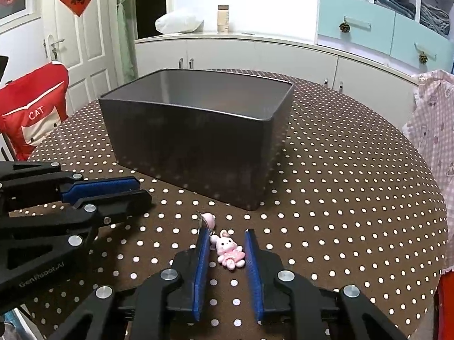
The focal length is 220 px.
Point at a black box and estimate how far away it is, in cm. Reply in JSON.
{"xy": [207, 133], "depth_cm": 12.1}
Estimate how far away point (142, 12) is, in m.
1.65
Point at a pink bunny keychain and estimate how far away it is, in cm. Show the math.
Position in the image: (231, 255)
Endpoints: (217, 254), (239, 245)
Size in the image = √((239 − 217)² + (254 − 245)²) = 24 px
Real size ≈ 1.3 cm
Distance from the camera = focal length × real size ÷ size in the image = 220 × 1.3 ÷ 24 = 11.9 cm
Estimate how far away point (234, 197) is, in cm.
14.5
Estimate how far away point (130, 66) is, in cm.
199.2
